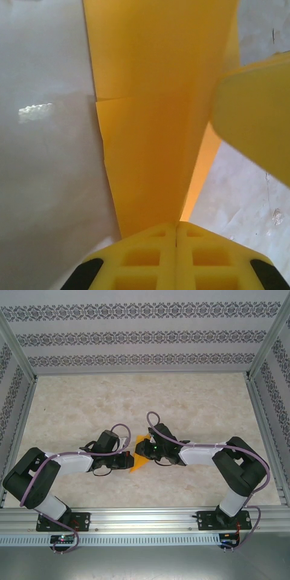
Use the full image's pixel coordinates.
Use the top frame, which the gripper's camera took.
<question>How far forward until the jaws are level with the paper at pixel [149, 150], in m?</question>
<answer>Approximately 0.027 m</answer>
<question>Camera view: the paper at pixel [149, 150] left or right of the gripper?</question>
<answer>Left</answer>
